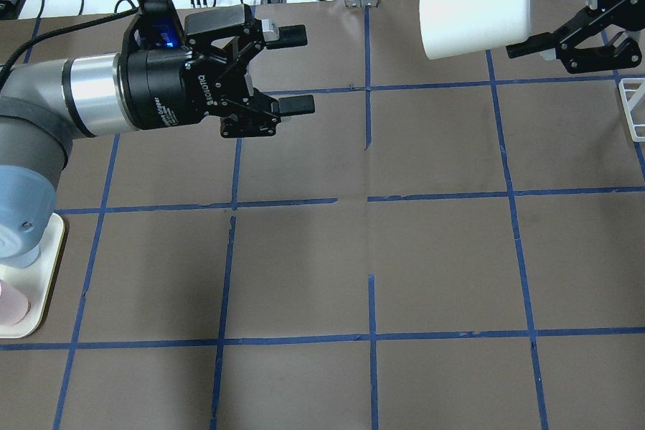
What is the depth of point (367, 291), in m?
0.815
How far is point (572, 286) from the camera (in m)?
0.800
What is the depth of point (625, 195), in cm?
86.3
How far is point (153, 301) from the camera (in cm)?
82.8
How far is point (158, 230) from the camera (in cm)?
88.0
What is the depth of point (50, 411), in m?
0.769
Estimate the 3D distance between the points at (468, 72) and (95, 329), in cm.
81.1
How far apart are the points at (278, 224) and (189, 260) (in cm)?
16.1
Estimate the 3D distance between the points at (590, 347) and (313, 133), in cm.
59.0
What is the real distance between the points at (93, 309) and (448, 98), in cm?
72.7
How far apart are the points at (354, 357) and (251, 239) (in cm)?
26.7
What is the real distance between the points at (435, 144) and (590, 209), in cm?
28.8
